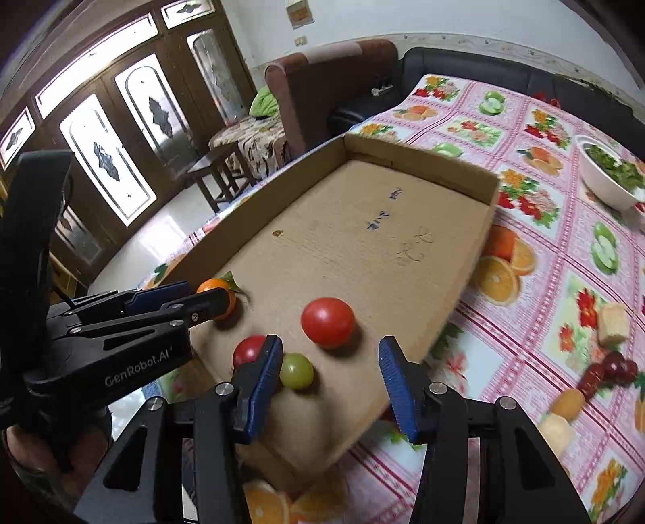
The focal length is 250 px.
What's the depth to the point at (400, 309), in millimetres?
That's 172 mm.
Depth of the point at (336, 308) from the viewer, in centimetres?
15.2 cm.
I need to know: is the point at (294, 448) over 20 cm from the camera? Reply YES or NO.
NO.
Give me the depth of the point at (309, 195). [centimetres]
27.6 cm.
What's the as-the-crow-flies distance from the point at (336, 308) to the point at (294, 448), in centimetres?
Just about 9.6 cm.
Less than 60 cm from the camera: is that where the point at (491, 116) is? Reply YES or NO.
YES.
